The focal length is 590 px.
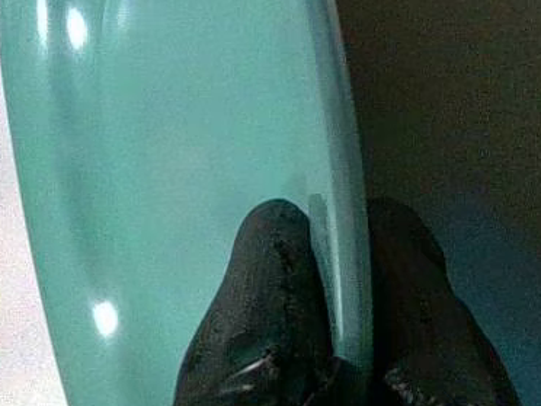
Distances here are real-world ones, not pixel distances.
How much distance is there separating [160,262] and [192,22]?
0.079 m

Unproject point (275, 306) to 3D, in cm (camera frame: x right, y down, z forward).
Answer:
(0.1, 1.2, 6.8)

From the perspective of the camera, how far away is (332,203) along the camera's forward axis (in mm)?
63

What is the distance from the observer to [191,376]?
67 mm

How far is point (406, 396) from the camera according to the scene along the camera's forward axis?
63 millimetres

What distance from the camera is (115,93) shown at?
0.196 m

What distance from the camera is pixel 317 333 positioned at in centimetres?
6.7

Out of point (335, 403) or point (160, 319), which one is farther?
point (160, 319)

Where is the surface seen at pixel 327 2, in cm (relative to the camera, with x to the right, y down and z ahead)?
(0.6, -2.1, 6.1)

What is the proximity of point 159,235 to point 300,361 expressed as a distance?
12.8 centimetres

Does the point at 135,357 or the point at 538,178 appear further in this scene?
the point at 135,357

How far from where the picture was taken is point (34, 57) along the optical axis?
0.699ft

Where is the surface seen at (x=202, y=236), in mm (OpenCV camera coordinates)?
(-18, 9, 158)

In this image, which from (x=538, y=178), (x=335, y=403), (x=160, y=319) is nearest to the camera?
(x=335, y=403)

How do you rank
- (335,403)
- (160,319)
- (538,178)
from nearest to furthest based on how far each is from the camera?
(335,403), (538,178), (160,319)

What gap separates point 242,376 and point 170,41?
0.112 meters

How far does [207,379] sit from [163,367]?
0.134 m

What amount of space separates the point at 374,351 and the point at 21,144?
0.643ft

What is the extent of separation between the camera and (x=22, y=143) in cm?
22.6

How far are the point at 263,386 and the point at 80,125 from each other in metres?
0.176

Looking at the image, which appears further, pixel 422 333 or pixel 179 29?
pixel 179 29

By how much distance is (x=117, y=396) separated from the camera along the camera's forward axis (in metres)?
0.208

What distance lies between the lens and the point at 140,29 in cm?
17.0
